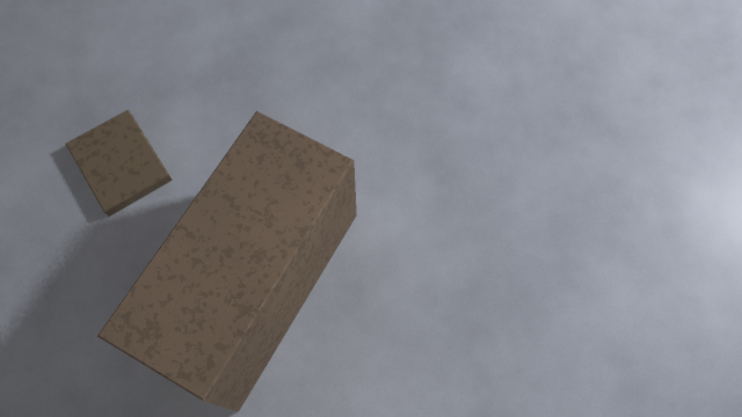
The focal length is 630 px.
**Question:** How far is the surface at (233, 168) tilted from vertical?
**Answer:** Around 90°

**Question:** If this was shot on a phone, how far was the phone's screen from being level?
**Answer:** Around 21°

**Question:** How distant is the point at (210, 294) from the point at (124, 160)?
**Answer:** Around 0.134 meters

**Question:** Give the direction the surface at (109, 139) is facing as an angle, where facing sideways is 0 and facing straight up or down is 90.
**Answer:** Around 90°

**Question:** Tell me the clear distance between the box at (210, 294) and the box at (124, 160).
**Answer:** Around 0.050 meters

